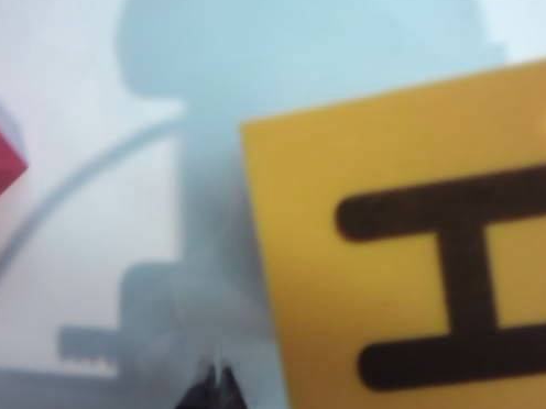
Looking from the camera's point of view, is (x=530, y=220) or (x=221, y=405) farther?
(x=221, y=405)

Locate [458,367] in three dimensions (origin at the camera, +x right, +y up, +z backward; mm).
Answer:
(24, -21, -66)

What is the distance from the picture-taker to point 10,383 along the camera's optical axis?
0.13 m

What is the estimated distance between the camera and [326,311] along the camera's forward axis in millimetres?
67

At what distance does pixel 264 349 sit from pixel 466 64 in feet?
0.26

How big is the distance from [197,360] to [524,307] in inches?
3.15

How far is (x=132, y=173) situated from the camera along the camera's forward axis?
0.390 feet

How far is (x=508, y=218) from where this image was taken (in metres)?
0.06

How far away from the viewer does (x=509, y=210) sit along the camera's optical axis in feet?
0.21

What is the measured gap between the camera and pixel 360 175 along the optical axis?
6.4 cm

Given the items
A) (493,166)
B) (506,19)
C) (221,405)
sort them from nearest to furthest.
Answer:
(493,166) → (221,405) → (506,19)

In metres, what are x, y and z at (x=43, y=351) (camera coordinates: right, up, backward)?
(-0.057, -0.037, -0.126)

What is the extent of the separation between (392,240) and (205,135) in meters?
0.06

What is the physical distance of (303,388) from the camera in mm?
69

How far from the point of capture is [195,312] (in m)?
0.12

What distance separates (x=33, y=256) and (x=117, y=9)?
0.208ft

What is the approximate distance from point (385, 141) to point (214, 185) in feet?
0.20

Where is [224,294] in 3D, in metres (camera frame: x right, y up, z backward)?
(-0.012, -0.021, -0.119)

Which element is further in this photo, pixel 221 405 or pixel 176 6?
pixel 176 6

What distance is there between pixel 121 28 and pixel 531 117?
0.09 meters

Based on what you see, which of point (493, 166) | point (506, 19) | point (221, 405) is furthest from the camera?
point (506, 19)

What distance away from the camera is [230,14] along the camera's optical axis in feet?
0.37
